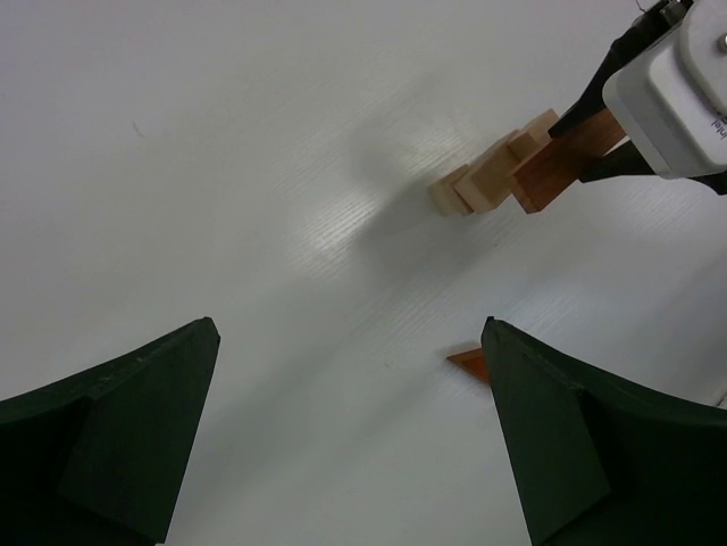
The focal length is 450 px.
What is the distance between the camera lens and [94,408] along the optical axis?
0.280 ft

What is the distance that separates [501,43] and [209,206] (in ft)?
0.98

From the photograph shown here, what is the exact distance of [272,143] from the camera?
0.36 meters

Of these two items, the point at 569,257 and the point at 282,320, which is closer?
the point at 282,320

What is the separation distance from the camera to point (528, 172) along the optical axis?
0.28m

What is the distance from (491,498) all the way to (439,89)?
0.36m

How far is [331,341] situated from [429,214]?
0.14m

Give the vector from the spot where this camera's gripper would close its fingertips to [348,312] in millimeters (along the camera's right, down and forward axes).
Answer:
(-9, 13, 218)

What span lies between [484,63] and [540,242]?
17.0 cm

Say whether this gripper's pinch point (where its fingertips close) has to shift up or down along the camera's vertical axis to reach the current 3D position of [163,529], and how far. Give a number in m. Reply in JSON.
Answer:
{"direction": "down", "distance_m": 0.047}

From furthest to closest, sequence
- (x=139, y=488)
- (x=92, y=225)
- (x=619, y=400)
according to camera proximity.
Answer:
(x=92, y=225)
(x=139, y=488)
(x=619, y=400)

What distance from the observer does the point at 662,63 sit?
0.399 feet

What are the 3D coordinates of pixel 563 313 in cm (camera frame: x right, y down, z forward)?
(18.2, 3.7, 41.1)

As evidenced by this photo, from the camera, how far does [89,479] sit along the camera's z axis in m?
0.08

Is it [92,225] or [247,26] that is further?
[247,26]

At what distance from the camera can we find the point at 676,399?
0.08 m

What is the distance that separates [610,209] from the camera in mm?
425

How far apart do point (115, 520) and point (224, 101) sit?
32.5 cm

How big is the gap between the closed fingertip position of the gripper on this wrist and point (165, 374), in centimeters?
5.8

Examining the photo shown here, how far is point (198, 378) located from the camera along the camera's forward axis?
13.5cm

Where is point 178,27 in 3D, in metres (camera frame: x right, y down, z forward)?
(-0.148, -0.192, 0.344)

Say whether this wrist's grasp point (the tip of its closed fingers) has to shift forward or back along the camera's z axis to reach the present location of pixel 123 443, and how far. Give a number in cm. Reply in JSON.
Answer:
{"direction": "back", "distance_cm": 5.4}

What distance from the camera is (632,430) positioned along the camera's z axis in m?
0.07

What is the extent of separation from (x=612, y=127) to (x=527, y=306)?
171 millimetres

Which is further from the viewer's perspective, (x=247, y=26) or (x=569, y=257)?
(x=569, y=257)

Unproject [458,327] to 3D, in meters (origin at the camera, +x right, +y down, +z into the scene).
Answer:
(0.079, 0.046, 0.388)

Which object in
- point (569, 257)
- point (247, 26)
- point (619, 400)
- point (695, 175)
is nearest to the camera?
point (619, 400)
